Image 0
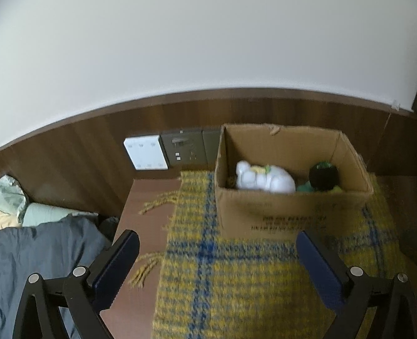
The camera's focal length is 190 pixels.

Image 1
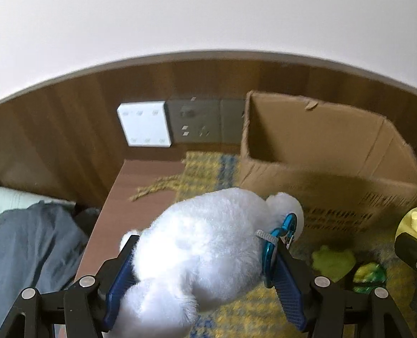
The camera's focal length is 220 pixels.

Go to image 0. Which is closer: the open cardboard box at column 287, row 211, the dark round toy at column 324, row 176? the open cardboard box
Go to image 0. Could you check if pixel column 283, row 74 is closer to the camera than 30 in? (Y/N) Y
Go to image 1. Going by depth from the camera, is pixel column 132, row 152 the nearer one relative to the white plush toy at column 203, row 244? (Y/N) N
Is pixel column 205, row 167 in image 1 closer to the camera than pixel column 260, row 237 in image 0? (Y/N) N
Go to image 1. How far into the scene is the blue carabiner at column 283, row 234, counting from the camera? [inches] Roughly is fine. 4 in
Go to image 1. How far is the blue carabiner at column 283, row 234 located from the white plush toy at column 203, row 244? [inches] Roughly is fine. 2 in
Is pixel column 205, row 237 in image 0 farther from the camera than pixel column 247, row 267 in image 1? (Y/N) Y
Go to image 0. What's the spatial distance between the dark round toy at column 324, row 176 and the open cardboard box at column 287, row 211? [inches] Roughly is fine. 5 in
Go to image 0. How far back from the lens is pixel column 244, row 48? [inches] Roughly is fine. 12 in
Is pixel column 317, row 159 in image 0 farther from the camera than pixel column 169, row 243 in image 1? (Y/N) Y
